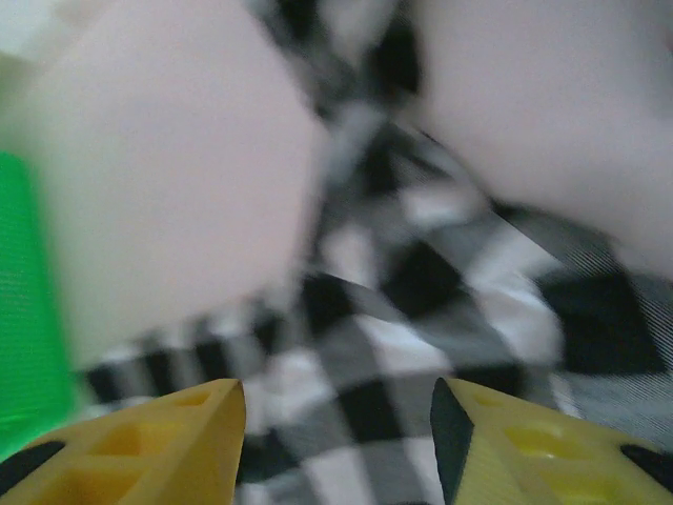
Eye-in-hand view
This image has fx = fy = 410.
Q: How far ahead along the tool axis is the cloth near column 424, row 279 from the TCP, in centimetres? Format: JSON
A: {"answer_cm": 11.1}
Q: Based on this wrist cam shot, is the cloth left of where the TCP is now? Format: JSON
A: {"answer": false}
